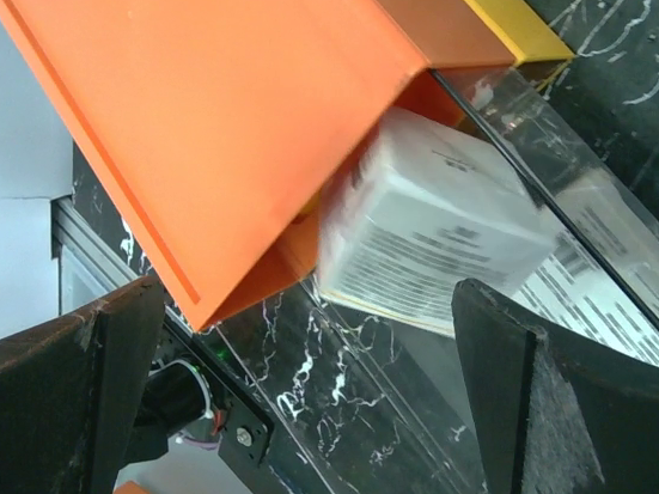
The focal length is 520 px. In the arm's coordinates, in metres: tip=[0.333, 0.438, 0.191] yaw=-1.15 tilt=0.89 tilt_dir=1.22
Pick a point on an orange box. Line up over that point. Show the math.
Orange box: pixel (224, 48)
Spot straight below the gripper: (365, 260)
Gap right in the image ≈ -0.059 m
Gap up in the image ≈ 0.067 m
Image right, in the arm's axes = (cos(yaw), sin(yaw)) = (cos(-1.15), sin(-1.15)) = (0.408, -0.913)
Image up, in the arm's axes = (-sin(yaw), cos(yaw)) = (0.913, 0.408)
Move = gap right · image right + gap up · image up = -0.059 · (0.408, -0.913) + 0.067 · (0.913, 0.408) = (0.037, 0.081) m
Goal = tip + move = (0.333, 0.438) + (0.037, 0.081) = (0.370, 0.519) m
Length of the move = √(0.037² + 0.081²) = 0.089 m
Lined up to begin with (within 0.02 m)? 0.089 ≥ 0.02, so no
